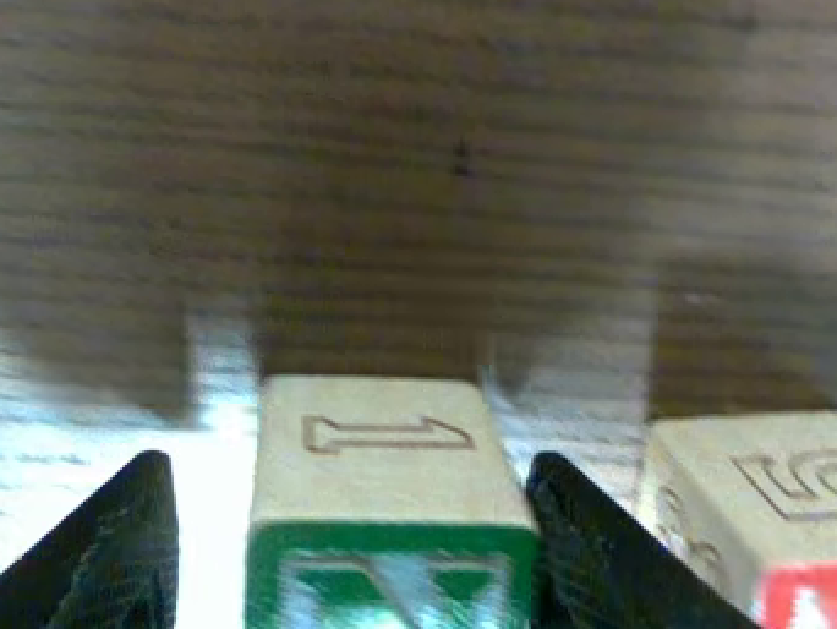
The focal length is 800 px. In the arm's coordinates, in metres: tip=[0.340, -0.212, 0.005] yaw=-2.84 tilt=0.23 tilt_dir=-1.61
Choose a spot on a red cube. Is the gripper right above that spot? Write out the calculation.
Red cube: at (825, 527)
Spot straight below the gripper: (332, 499)
Gap right in the image ≈ 0.053 m
Gap up in the image ≈ 0.002 m
Image right, in the arm's axes = (cos(yaw), sin(yaw)) = (cos(-2.84), sin(-2.84)) = (-0.955, -0.297)
Image up, in the arm's axes = (-sin(yaw), cos(yaw)) = (0.297, -0.955)
Move = gap right · image right + gap up · image up = 0.053 · (-0.955, -0.297) + 0.002 · (0.297, -0.955) = (-0.050, -0.018) m
Target = tip + move = (0.340, -0.212) + (-0.050, -0.018) = (0.290, -0.230) m
Distance to move = √((-0.050)² + (-0.018)²) = 0.053 m
Lined up (within 0.02 m)? 0.053 ≥ 0.02, so no
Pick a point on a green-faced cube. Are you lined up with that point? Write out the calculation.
Green-faced cube: at (380, 510)
Spot straight below the gripper: (332, 499)
Gap right in the image ≈ 0.003 m
Gap up in the image ≈ 0.011 m
Image right, in the arm's axes = (cos(yaw), sin(yaw)) = (cos(-2.84), sin(-2.84)) = (-0.955, -0.297)
Image up, in the arm's axes = (-sin(yaw), cos(yaw)) = (0.297, -0.955)
Move = gap right · image right + gap up · image up = 0.003 · (-0.955, -0.297) + 0.011 · (0.297, -0.955) = (0.000, -0.011) m
Target = tip + move = (0.340, -0.212) + (0.000, -0.011) = (0.340, -0.223) m
Distance to move = √(0.000² + (-0.011)²) = 0.011 m
Lined up (within 0.02 m)? 0.011 < 0.02, so yes
